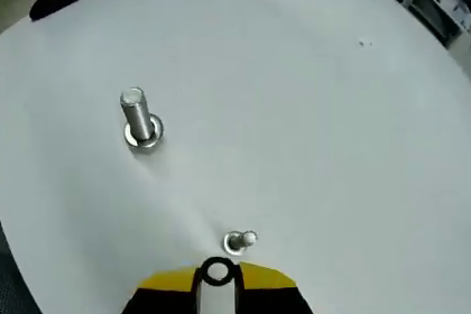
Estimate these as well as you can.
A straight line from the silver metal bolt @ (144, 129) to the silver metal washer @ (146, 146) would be 18 mm long.
